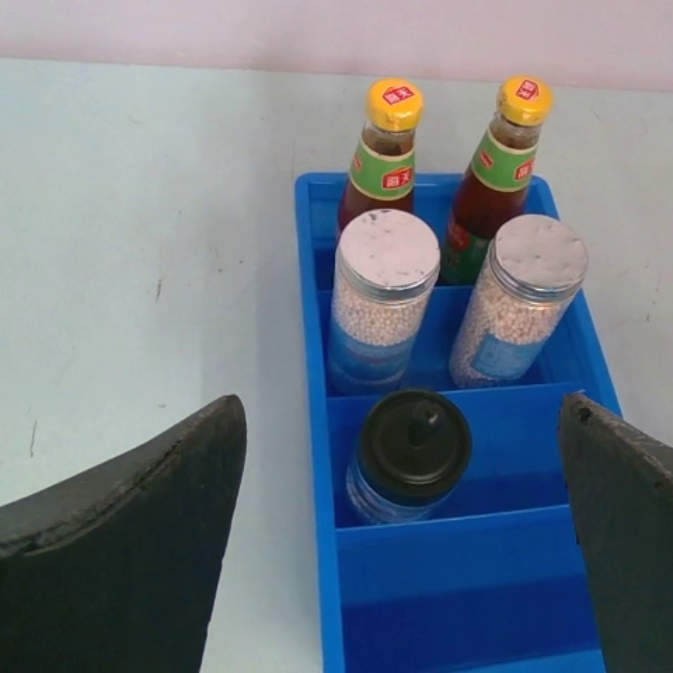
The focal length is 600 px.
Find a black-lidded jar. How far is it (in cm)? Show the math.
Pixel: (411, 459)
Edges: (358, 443), (460, 476)
Apparent size = √((460 - 358)² + (476 - 443)²) = 107 px
Physical size ≈ 5.7 cm
Distance = focal length · physical size / apparent size = 600 · 5.7 / 107 = 32.0 cm
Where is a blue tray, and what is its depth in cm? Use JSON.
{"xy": [452, 592], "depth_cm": 39.5}
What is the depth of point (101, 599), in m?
0.08
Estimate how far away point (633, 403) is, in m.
0.49
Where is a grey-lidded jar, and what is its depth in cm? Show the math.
Pixel: (534, 265)
Edges: (474, 290), (558, 321)
Apparent size = √((558 - 474)² + (321 - 290)²) = 90 px
Physical size ≈ 5.5 cm
Distance = focal length · physical size / apparent size = 600 · 5.5 / 90 = 36.7 cm
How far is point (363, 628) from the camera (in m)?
0.38
